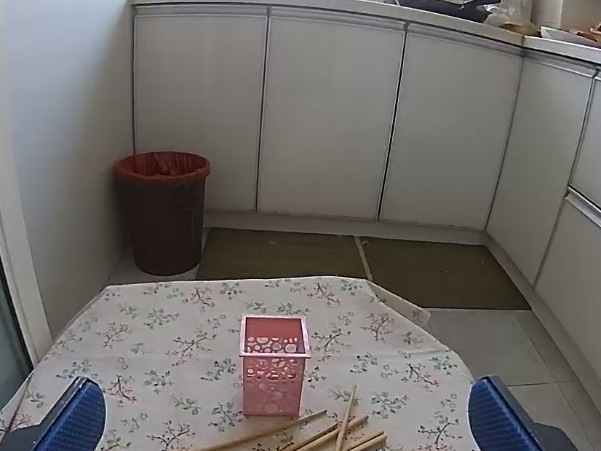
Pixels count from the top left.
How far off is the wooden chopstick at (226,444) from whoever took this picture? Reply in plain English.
Relative to the camera, the wooden chopstick at (226,444) sits at a depth of 18.8 inches.
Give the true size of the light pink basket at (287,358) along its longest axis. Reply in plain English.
Measured along its longest side, the light pink basket at (287,358) is about 4.7 inches.
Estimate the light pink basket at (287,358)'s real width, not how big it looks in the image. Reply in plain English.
A grasp on the light pink basket at (287,358) requires a jaw opening of about 2.8 inches.
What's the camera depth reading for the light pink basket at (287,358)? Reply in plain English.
The light pink basket at (287,358) has a depth from the camera of 18.9 inches.
